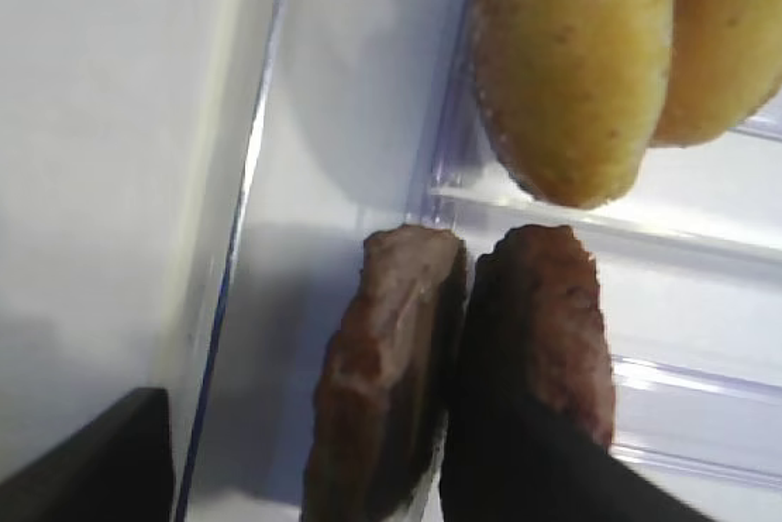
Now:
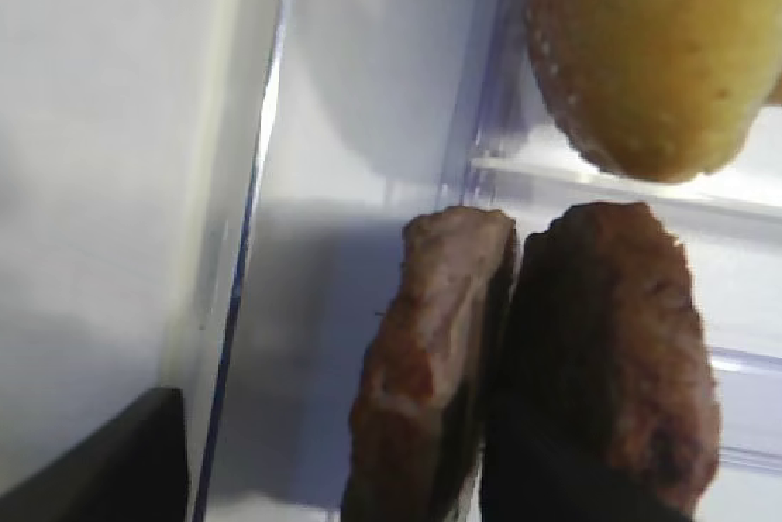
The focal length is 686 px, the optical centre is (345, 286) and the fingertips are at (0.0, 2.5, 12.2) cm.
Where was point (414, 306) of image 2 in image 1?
[369, 303]
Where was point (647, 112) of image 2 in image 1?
[559, 148]
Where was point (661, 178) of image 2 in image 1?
[577, 204]
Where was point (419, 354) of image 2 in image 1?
[370, 342]
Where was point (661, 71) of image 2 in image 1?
[565, 115]
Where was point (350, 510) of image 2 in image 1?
[312, 473]
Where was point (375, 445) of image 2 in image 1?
[333, 417]
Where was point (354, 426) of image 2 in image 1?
[316, 403]
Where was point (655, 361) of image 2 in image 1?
[563, 351]
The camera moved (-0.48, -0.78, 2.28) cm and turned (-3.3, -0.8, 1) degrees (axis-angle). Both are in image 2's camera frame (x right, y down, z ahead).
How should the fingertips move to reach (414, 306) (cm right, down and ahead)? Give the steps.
Same point in image 1: (369, 303)
Lens distortion: small
Corrected for the turn = (369, 303) rotated by (3.3, 0.8, -1) degrees = (379, 263)
Parallax in y = 263 - 306 = -43 px
Pixels from centre = 263 - 286 = -23 px
Depth = (focal length * move down - pixels from centre * move ahead) / parallax = (686 * (-0.78) - (-23) * 2.28) / (-43) = (-535.08 - (-52.44)) / (-43) = -482.64 / (-43) = 11.2 cm
Right of the camera = (x - centre x) * depth / focal length = (414 - 345) * 11.2 / 686 = 1.1 cm
Down from the camera = (y - centre y) * depth / focal length = (306 - 286) * 11.2 / 686 = 0.3 cm
Offset = (right, down, depth) - fingertips = (1.1, 0.3, 11.2) - (0.0, 2.5, 12.2) = (1.1, -2.2, -1.0) cm
Would the fingertips close on that exact spot? no
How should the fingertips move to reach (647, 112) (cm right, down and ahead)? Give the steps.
Same point in image 1: (559, 148)
Lens distortion: small
Corrected for the turn = (559, 148) rotated by (3.3, 0.8, -1) degrees = (570, 102)
Parallax in x = 570 - 647 = -77 px
Pixels from centre = 570 - 345 = 225 px
Depth = (focal length * move right - pixels from centre * move ahead) / parallax = (686 * (-0.48) - 225 * 2.28) / (-77) = (-329.28 - 513) / (-77) = -842.28 / (-77) = 10.9 cm
Right of the camera = (x - centre x) * depth / focal length = (647 - 345) * 10.9 / 686 = 4.8 cm
Down from the camera = (y - centre y) * depth / focal length = (112 - 286) * 10.9 / 686 = -2.8 cm
Offset = (right, down, depth) - fingertips = (4.8, -2.8, 10.9) - (0.0, 2.5, 12.2) = (4.8, -5.3, -1.3) cm
Would the fingertips close on that exact spot? no
